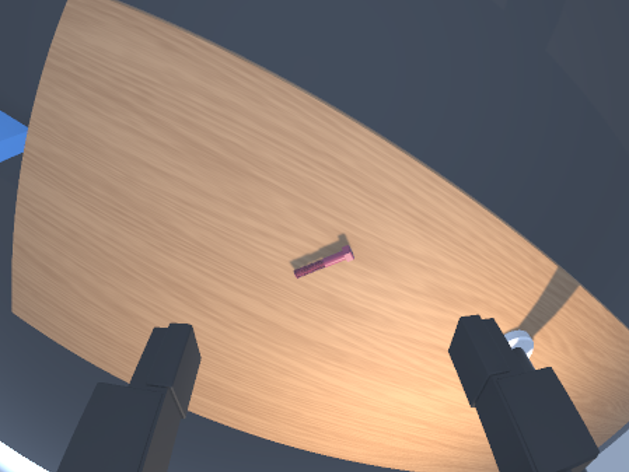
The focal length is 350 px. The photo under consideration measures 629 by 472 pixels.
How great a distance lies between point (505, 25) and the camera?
2.846 feet

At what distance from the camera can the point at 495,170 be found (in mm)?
1092

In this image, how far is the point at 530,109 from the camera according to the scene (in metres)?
0.99

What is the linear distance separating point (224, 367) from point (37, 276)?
1.150 ft

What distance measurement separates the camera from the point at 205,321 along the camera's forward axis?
18.96 inches

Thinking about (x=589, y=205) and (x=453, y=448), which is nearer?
(x=453, y=448)

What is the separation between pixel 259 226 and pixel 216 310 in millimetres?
149

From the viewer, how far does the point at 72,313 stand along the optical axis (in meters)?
0.48

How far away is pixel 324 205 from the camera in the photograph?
1.320ft

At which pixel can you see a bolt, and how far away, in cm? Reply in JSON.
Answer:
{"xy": [325, 262], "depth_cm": 42.1}

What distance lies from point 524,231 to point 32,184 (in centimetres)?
147.0

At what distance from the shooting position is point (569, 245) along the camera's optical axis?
124.4 cm

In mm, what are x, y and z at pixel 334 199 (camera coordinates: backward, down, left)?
(-399, -41, -22)

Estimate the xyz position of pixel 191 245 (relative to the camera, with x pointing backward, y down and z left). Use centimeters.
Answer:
(-42.4, 1.4, 15.5)

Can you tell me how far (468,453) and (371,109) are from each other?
989 millimetres

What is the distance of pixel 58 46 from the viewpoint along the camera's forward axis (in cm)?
29.9
